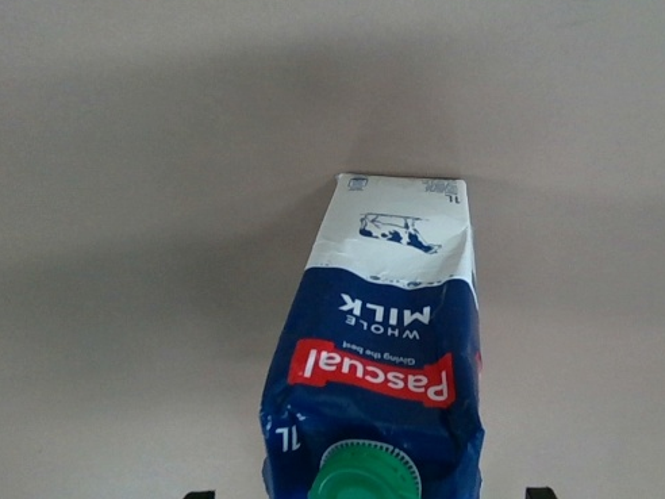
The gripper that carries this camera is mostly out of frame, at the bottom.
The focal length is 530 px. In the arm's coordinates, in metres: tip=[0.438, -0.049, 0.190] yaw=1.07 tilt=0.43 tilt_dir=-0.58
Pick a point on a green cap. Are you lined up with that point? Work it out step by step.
Green cap: pixel (365, 494)
Where the gripper would land: (371, 496)
Error right in the picture: about 0.000 m
Error up in the picture: about 0.013 m
Picture right, in the arm's axes = (cos(yaw), sin(yaw)) = (cos(1.07), sin(1.07)) = (0.480, 0.877)
Picture up, in the arm's axes = (-sin(yaw), cos(yaw)) = (-0.877, 0.480)
Move = error right * picture right + error up * picture up = 0.000 * (0.480, 0.877) + 0.013 * (-0.877, 0.480) = (-0.011, 0.006) m
Goal = tip + move = (0.438, -0.049) + (-0.011, 0.006) = (0.427, -0.043) m
Distance to move = sqrt((-0.011)^2 + 0.006^2) = 0.013 m
Lined up (within 0.02 m)? 0.013 < 0.02, so yes
